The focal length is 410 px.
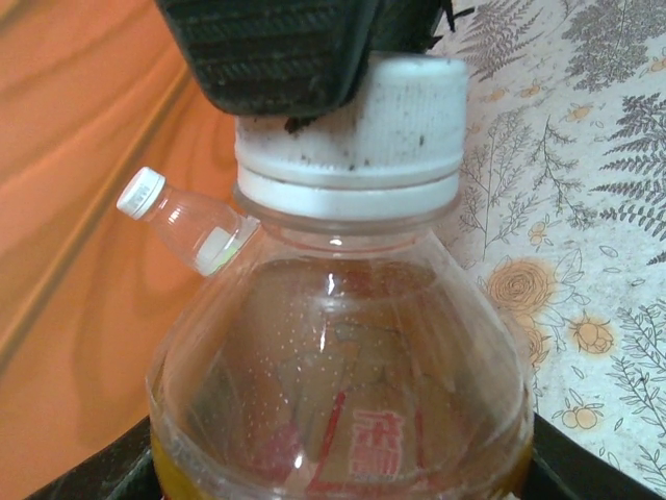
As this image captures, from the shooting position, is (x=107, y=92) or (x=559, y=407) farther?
(x=107, y=92)

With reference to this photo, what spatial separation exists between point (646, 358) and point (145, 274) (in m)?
0.568

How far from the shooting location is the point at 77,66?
0.544 metres

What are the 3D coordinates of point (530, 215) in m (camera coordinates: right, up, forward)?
(0.143, 0.025, 0.294)

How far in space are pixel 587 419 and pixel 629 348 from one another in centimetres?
4.3

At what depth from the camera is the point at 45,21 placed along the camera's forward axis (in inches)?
20.52

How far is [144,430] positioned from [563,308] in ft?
0.815

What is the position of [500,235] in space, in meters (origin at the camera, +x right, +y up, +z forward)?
(0.124, 0.010, 0.303)

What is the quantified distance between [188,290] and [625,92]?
0.571 meters

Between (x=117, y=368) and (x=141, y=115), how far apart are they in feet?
1.193

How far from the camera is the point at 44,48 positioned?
517 millimetres

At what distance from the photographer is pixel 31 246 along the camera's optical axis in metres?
0.486

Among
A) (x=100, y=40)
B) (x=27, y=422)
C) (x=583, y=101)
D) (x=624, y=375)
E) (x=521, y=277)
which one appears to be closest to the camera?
(x=624, y=375)

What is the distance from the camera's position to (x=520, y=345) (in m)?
0.249

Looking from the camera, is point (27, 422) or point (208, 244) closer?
point (208, 244)

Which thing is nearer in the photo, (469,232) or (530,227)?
(530,227)

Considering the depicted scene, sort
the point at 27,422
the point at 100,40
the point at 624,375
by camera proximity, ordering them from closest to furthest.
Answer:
the point at 624,375 < the point at 27,422 < the point at 100,40

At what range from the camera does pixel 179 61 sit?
0.656 m

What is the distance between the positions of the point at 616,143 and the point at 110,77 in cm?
61.7

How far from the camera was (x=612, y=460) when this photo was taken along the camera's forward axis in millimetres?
192

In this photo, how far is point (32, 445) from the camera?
1.519 feet

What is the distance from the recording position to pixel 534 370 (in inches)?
9.33

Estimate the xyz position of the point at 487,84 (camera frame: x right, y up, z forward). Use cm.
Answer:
(15.6, 16.6, 40.9)
